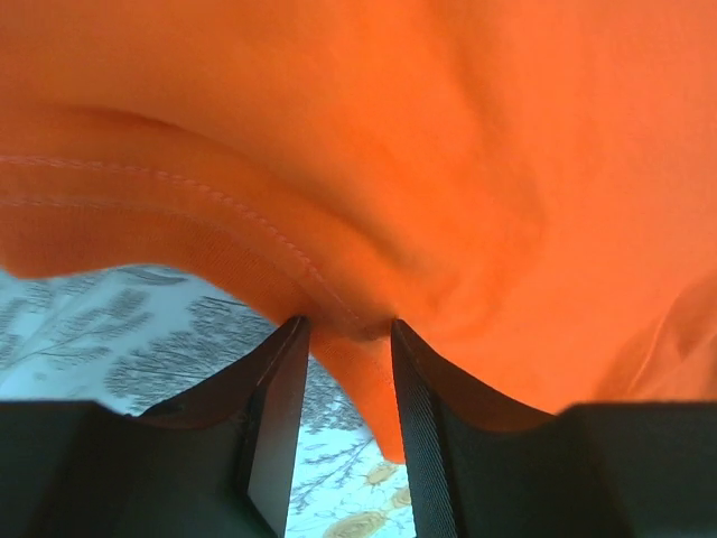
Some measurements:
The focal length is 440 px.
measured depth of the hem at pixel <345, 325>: 15.2 centimetres
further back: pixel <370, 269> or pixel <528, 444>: pixel <370, 269>
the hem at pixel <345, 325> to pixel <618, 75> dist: 11.7 centimetres
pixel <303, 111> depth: 10.9 centimetres
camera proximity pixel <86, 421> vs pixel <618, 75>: pixel <86, 421>
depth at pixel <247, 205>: 12.1 centimetres
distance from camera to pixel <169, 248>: 11.9 centimetres
